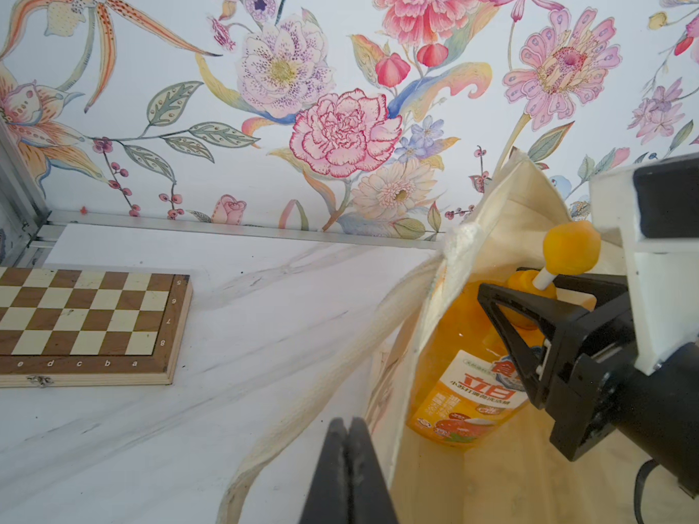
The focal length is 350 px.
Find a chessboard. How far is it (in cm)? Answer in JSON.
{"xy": [18, 326], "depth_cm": 35.8}
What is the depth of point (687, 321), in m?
0.15
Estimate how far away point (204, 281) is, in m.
0.47
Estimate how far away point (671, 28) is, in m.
0.43
